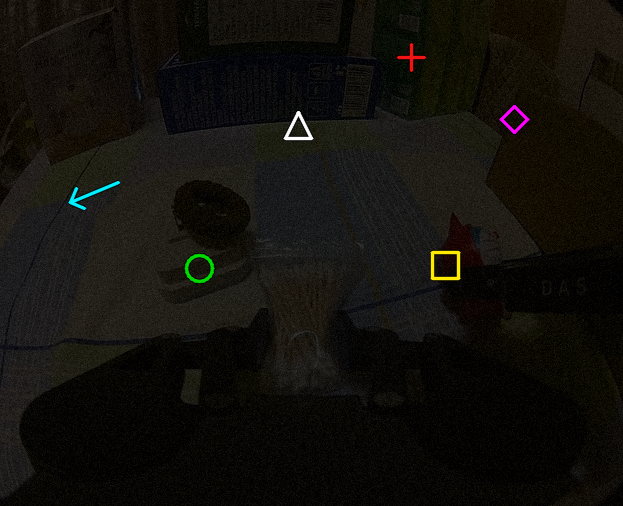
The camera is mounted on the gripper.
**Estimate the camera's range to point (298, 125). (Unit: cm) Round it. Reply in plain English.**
Relative to the camera, point (298, 125) sits at a depth of 34 cm.

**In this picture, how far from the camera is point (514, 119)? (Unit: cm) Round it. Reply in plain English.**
The estimated depth of point (514, 119) from the camera is 22 cm.

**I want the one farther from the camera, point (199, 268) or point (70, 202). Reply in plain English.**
In this photo, of point (199, 268) and point (70, 202), the more distant one is point (70, 202).

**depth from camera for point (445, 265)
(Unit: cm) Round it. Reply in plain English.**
Point (445, 265) has a depth from the camera of 18 cm.

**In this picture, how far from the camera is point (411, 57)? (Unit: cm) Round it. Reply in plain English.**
The distance between the lens and point (411, 57) is 32 cm.

